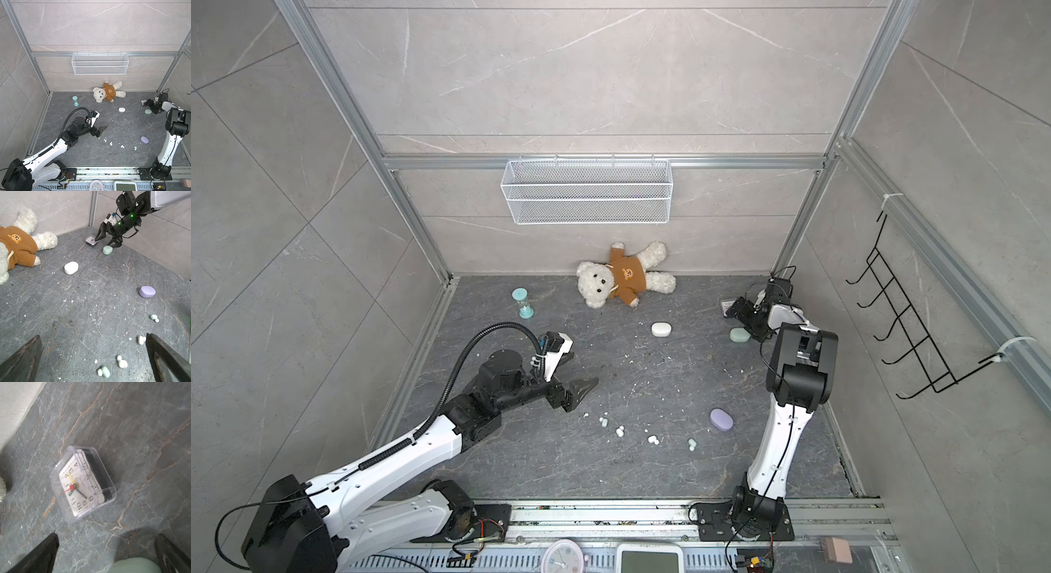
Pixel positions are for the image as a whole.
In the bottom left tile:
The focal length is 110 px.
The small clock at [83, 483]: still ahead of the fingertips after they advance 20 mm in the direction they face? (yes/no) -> yes
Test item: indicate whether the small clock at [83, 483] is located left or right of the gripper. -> left
